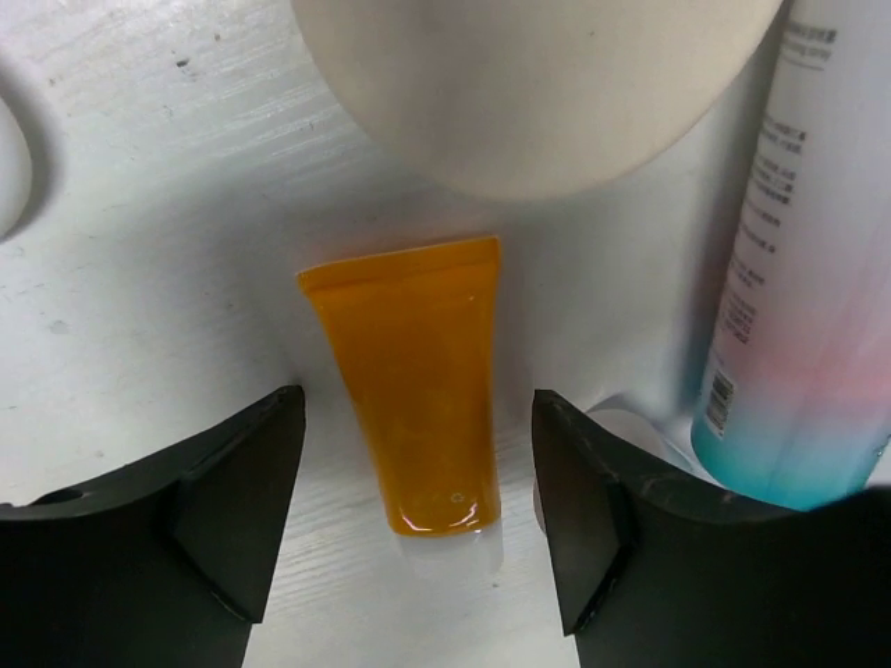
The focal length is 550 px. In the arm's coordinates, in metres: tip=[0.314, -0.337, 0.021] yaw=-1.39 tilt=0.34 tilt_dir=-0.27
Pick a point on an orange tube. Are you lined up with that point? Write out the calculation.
Orange tube: at (415, 388)
Where the gripper would land: (415, 400)
Offset right in the picture ~ -0.001 m
Offset up in the picture ~ 0.011 m
Picture right, in the arm's axes = (cos(yaw), sin(yaw)) = (cos(-1.39), sin(-1.39)) = (0.180, -0.984)
Picture up, in the arm's axes = (-sin(yaw), cos(yaw)) = (0.984, 0.180)
Move = offset right * picture right + offset up * picture up = -0.001 * (0.180, -0.984) + 0.011 * (0.984, 0.180) = (0.011, 0.003) m
New position = tip + move = (0.314, -0.337) + (0.011, 0.003) = (0.325, -0.334) m
Length of the move = sqrt(0.011**2 + 0.003**2) = 0.011 m
Lined up (within 0.02 m)? 0.011 < 0.02, so yes
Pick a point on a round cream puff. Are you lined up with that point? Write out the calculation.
Round cream puff: at (531, 85)
Where the gripper would land: (415, 400)
Offset right in the picture ~ 0.022 m
Offset up in the picture ~ 0.080 m
Picture right, in the arm's axes = (cos(yaw), sin(yaw)) = (cos(-1.39), sin(-1.39)) = (0.180, -0.984)
Picture up, in the arm's axes = (-sin(yaw), cos(yaw)) = (0.984, 0.180)
Move = offset right * picture right + offset up * picture up = 0.022 * (0.180, -0.984) + 0.080 * (0.984, 0.180) = (0.083, -0.007) m
New position = tip + move = (0.314, -0.337) + (0.083, -0.007) = (0.397, -0.344) m
Length of the move = sqrt(0.083**2 + (-0.007)**2) = 0.083 m
Lined up (within 0.02 m)? 0.083 >= 0.02, so no
